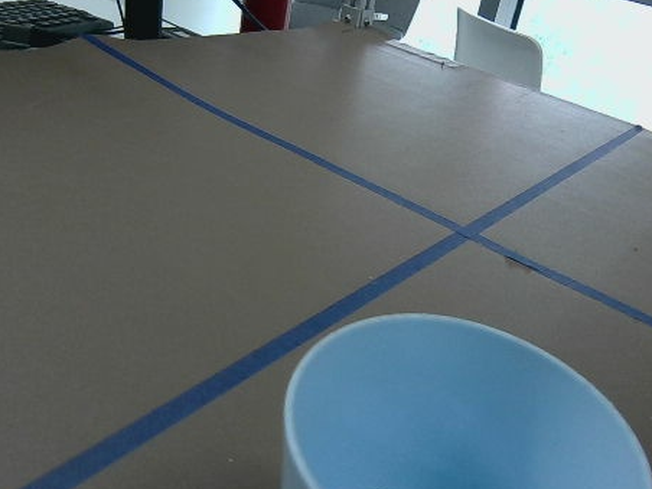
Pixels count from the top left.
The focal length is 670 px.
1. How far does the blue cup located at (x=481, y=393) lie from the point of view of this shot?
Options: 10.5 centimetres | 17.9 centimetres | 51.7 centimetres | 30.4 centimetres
17.9 centimetres
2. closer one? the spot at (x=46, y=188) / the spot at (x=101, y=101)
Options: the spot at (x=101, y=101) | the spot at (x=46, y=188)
the spot at (x=46, y=188)
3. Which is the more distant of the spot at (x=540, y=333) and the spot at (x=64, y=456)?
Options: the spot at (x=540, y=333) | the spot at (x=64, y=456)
the spot at (x=540, y=333)
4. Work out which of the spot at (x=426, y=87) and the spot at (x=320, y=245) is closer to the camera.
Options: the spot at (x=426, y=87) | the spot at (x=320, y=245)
the spot at (x=320, y=245)
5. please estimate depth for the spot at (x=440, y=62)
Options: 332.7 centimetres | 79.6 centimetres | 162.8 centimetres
79.6 centimetres
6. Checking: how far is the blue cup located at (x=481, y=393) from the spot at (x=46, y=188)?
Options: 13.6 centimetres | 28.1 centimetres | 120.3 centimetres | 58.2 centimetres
28.1 centimetres
